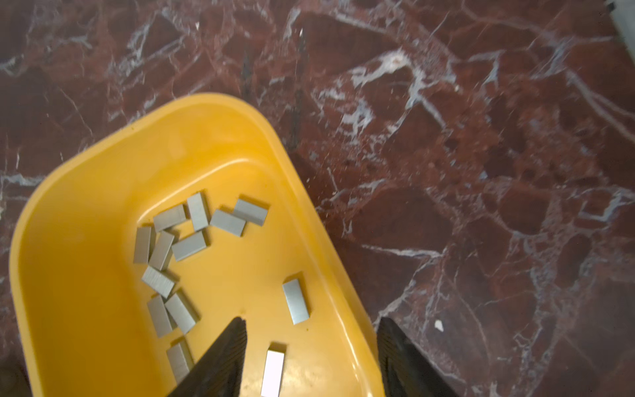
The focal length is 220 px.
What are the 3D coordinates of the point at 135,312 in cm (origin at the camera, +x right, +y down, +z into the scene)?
(-12.9, 7.8, 16.6)

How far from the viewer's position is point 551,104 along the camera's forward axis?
0.576ft

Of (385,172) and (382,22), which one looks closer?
(385,172)

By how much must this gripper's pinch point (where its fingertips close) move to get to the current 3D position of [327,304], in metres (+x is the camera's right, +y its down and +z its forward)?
(0.014, 0.021, 0.068)

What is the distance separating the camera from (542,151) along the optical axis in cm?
17.1

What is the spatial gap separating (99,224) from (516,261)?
0.30 metres

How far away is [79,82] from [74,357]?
23.2 cm

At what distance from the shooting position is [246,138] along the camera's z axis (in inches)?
6.25

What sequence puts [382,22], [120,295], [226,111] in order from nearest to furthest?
[226,111], [120,295], [382,22]

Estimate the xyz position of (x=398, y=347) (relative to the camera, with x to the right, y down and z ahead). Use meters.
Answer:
(0.029, 0.045, 0.073)

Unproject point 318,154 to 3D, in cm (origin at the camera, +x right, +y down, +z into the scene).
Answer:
(0.7, -3.5, 18.5)

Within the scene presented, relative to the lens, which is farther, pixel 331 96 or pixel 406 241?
pixel 331 96

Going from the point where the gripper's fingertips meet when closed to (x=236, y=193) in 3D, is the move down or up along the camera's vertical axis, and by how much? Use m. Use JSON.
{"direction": "up", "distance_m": 0.056}

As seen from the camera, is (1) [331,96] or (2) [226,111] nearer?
(2) [226,111]

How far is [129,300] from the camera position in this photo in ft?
0.54

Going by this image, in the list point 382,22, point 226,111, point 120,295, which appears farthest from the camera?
point 382,22

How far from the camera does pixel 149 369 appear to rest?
15.8cm

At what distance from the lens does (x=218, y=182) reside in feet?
0.60

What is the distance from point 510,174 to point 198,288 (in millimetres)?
251

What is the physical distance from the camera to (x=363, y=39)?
0.20m

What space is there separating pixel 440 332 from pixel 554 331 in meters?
0.07

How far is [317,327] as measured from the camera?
0.16 meters

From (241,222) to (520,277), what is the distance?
0.676 ft

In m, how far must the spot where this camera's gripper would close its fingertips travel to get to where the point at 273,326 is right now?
0.08

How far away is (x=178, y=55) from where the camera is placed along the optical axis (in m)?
0.21

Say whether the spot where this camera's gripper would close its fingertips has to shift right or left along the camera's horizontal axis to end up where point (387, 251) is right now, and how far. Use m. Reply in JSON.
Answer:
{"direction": "right", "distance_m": 0.059}

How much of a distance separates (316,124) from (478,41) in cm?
15.2
